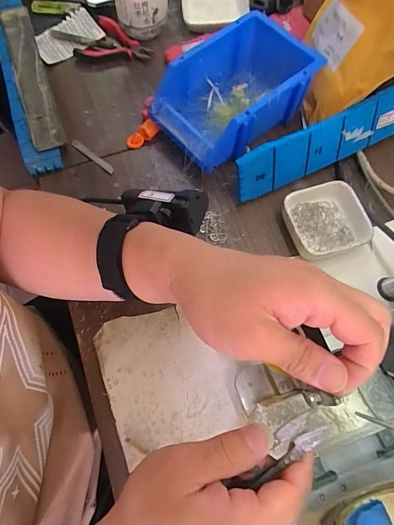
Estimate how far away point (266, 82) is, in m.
0.41
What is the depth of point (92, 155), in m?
0.48
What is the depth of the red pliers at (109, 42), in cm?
53.6
